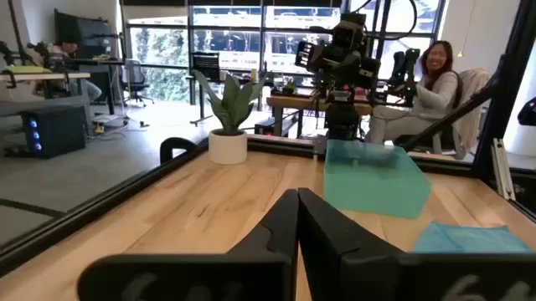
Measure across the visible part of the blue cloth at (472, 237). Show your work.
Physical span ≈ 16.1 cm
Endpoints: (420, 237), (517, 237)
Apparent span = 517 − 420 = 97 px
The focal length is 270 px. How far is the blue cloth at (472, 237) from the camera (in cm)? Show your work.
Depth = focal length × physical span / apparent span = 270 × 16.1 / 97 = 44.8 cm
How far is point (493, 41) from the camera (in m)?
3.06
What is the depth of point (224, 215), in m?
0.47
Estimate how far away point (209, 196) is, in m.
0.52
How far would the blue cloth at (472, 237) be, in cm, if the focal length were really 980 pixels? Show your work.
Depth = focal length × physical span / apparent span = 980 × 16.1 / 97 = 162.7 cm
